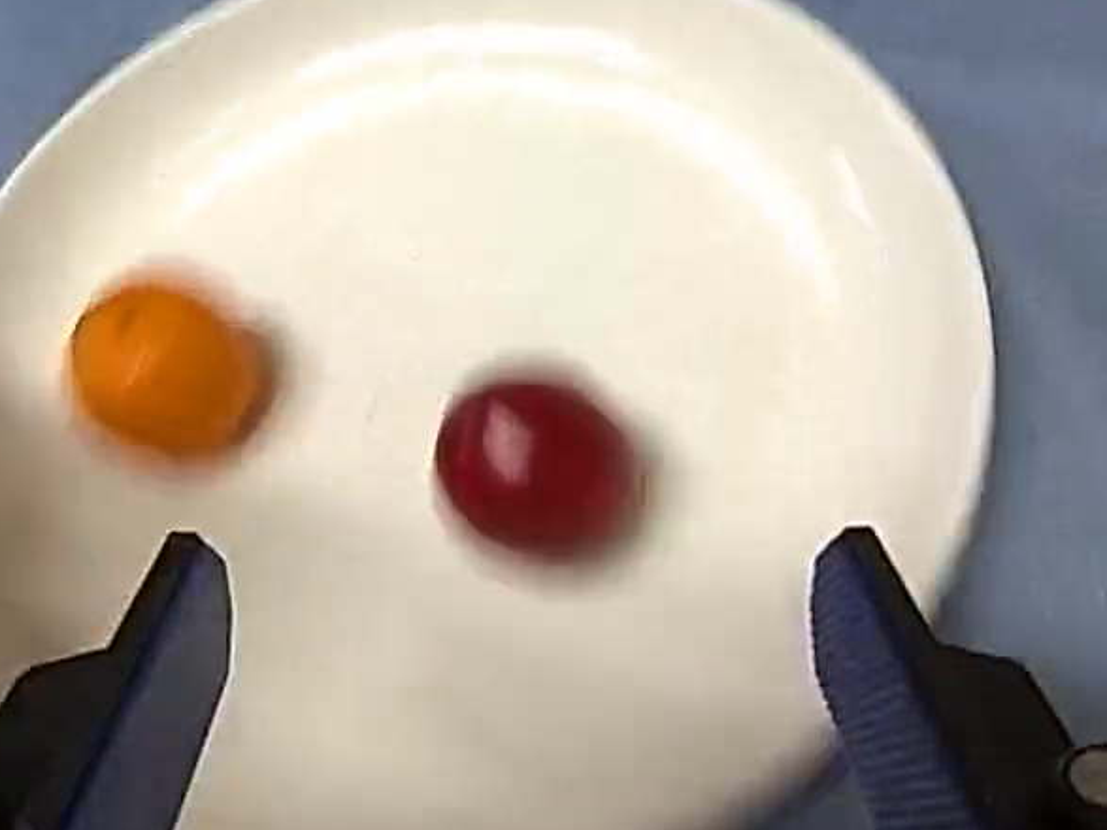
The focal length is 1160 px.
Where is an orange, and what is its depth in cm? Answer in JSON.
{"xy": [170, 376], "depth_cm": 24.9}
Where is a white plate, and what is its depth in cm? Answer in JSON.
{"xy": [444, 163], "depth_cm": 30.9}
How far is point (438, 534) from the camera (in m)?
0.25
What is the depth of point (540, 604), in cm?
23.8
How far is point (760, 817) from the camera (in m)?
0.21
